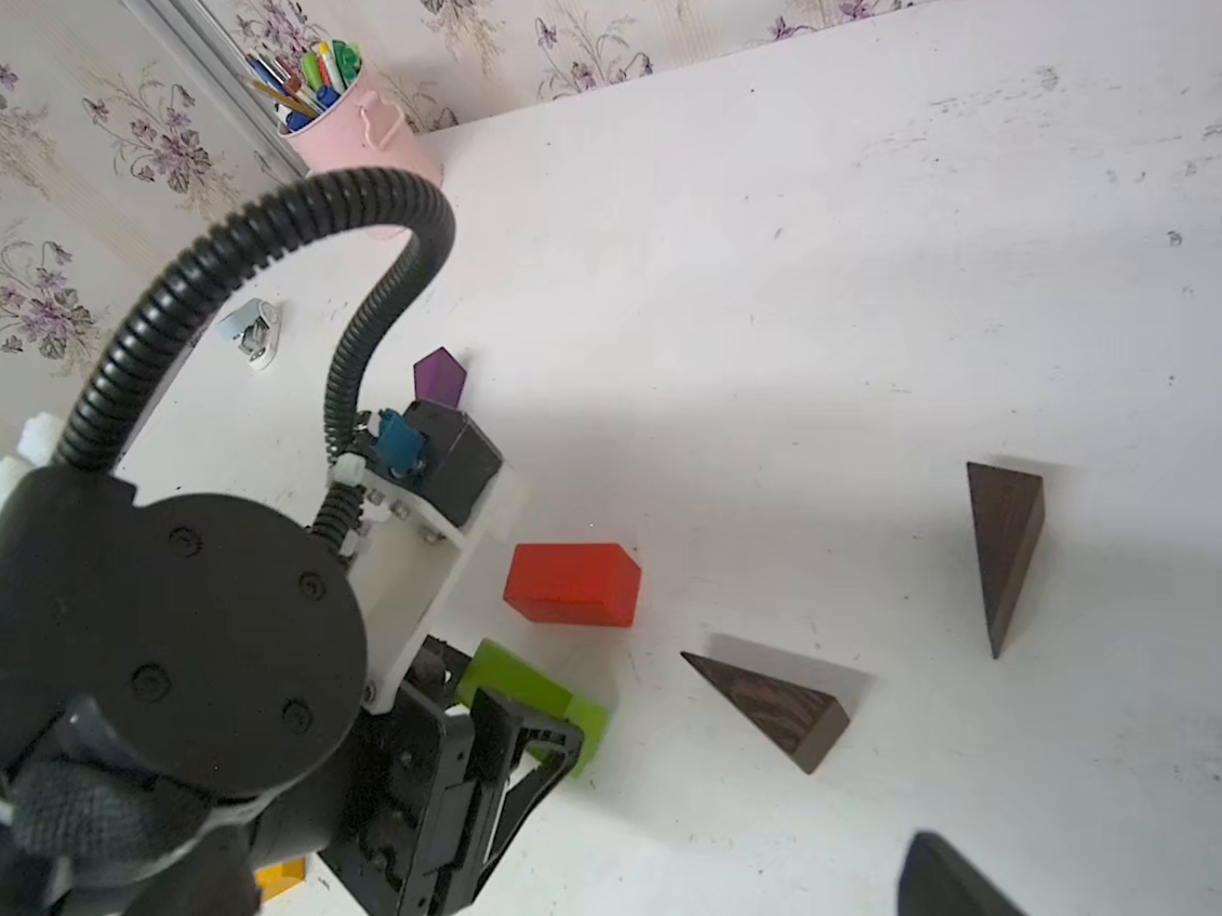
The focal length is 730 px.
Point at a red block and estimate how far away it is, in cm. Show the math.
Position in the image: (567, 582)
Endpoints: (508, 579), (639, 586)
Span in the image = sqrt((639 - 508)**2 + (586 - 579)**2) = 131 px
True span ~ 6.4 cm
Distance = focal length * true span / span in the image = 730 * 6.4 / 131 = 35.7 cm
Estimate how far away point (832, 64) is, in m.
0.50
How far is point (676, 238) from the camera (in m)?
0.48
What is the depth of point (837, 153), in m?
0.45
